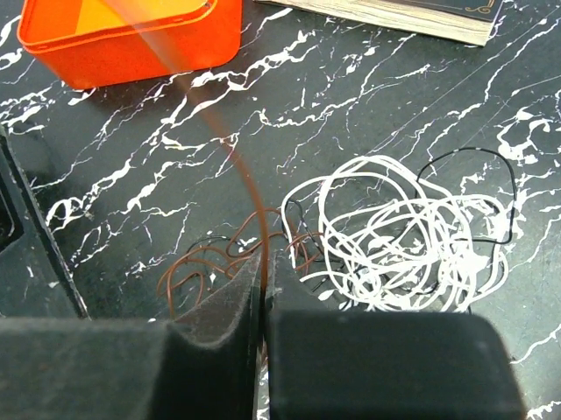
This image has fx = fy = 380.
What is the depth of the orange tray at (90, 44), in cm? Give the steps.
Actual span ≈ 18.2 cm
Edges: (22, 44), (239, 44)
Span in the image = 239 − 22 = 217 px
Depth = focal length × actual span ÷ span in the image = 380 × 18.2 ÷ 217 = 31.9 cm
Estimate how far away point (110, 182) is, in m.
0.326
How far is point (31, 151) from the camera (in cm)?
35.9
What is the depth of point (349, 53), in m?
0.313
